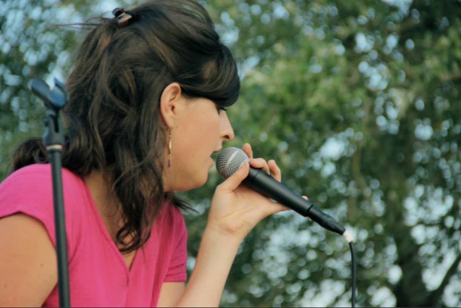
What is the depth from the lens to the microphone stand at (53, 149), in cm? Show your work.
Edges: (39, 79), (69, 306)
Real span across the line of sight ≈ 31.2 cm
Span in the image = √((69 - 39)² + (306 - 79)²) = 229 px
Focal length ≈ 2720 px
Depth = focal length · real span / span in the image = 2720 · 31.2 / 229 = 370.6 cm
